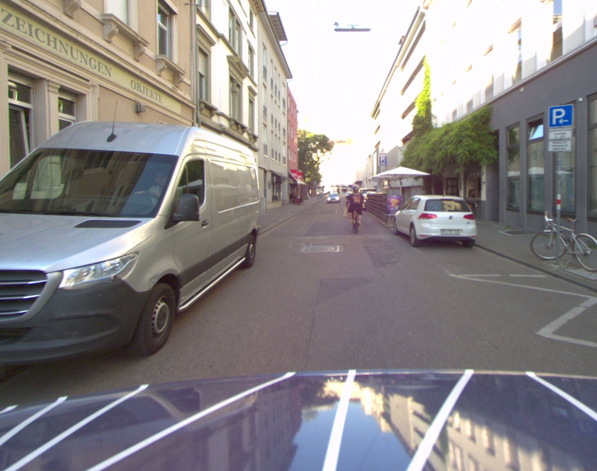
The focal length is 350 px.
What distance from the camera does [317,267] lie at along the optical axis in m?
8.04

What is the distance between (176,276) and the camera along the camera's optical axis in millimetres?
4190

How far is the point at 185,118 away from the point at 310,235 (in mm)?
6211

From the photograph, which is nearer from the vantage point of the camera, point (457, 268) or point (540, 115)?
point (457, 268)

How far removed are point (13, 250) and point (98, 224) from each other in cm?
64

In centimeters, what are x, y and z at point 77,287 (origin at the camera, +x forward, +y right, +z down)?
(308, -168, 39)

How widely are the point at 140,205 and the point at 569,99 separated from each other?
1049cm

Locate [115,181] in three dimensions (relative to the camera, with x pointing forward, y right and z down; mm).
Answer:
(5192, -2453, -772)

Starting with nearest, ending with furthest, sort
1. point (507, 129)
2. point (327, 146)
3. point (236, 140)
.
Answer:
point (507, 129)
point (236, 140)
point (327, 146)

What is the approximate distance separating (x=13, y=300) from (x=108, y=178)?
256cm

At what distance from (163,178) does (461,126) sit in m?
13.3

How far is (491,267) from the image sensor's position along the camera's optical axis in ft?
23.9

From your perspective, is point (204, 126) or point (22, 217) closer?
point (22, 217)

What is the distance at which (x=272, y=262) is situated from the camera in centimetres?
887

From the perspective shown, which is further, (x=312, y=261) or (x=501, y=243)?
(x=501, y=243)

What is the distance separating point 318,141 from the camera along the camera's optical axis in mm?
60864

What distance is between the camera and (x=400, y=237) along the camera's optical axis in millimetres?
11812

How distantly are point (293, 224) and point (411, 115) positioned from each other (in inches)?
652

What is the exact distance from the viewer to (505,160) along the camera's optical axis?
1186 centimetres

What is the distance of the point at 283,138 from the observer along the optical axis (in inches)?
1336

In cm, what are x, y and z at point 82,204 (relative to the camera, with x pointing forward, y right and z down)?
(515, -282, -44)

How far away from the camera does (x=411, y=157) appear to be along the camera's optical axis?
2116 cm

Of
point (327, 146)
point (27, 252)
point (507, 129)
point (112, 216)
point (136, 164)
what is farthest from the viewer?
point (327, 146)
